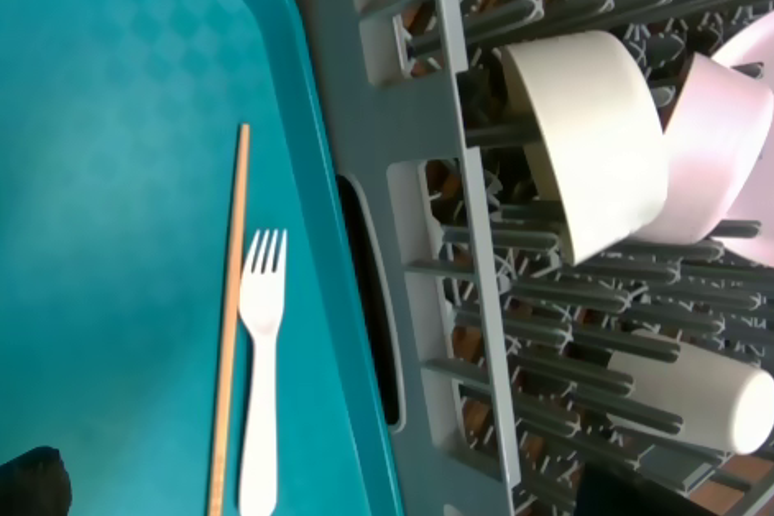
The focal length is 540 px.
1. Can you confirm the dish rack at (480, 508) lies to the right of the end effector? Return JSON.
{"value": true}
2. fingertips to the dish rack at (480, 508), forward component along the gripper's pointing direction only? Answer in centimeters. Return JSON.
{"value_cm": 12.6}
3. What is the lateral distance, with direction, from the gripper tips to the small white cup at (707, 387)? Answer in centimeters. Return JSON. Count left as positive.
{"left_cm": -25.1}
4. How big a vertical shift, in the end effector's frame, aims the gripper at the dish rack at (480, 508)? Answer in centimeters. Return JSON. Positive means up.
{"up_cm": -15.2}
5. What advance is still needed to bring the fingertips level with the small white cup at (707, 387)? Answer in centimeters. Return JSON.
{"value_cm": 21.1}
